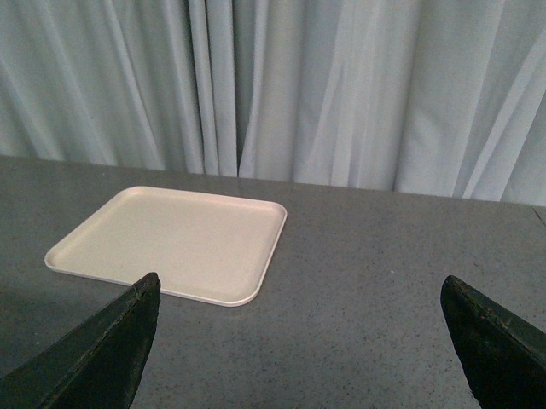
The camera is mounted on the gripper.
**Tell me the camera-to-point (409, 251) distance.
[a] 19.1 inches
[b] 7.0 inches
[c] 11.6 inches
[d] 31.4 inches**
[a] 19.1 inches

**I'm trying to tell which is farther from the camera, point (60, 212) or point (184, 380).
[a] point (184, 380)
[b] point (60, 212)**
[b] point (60, 212)

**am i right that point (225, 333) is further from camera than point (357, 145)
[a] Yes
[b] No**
[b] No

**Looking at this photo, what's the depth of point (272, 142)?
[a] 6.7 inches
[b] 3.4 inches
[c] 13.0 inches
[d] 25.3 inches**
[d] 25.3 inches

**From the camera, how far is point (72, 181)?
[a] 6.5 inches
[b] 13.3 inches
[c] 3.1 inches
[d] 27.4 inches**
[d] 27.4 inches

